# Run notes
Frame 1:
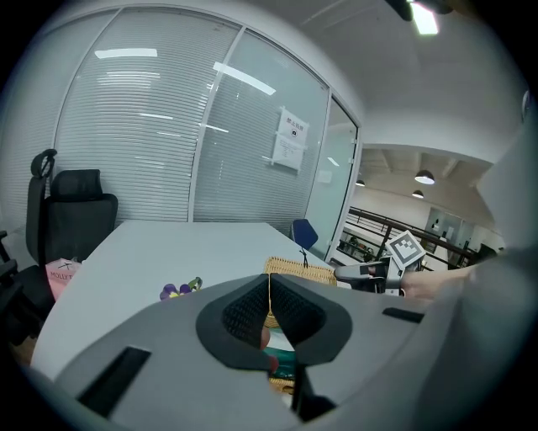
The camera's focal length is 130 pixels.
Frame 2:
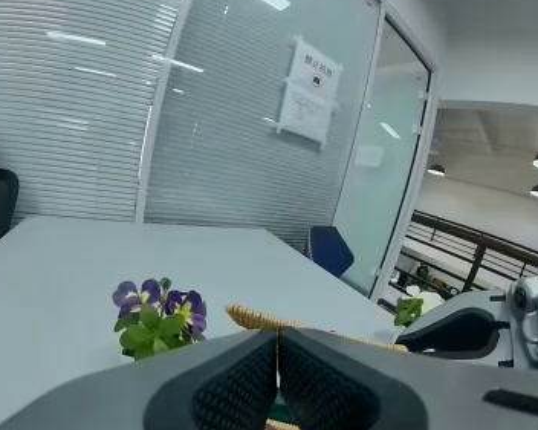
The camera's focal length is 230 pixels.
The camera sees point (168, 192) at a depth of 884 mm.
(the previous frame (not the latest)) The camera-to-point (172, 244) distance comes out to 466 mm.
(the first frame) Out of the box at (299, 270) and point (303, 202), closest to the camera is the box at (299, 270).
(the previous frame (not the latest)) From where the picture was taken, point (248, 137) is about 809 mm away.
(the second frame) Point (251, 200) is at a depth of 1089 mm.
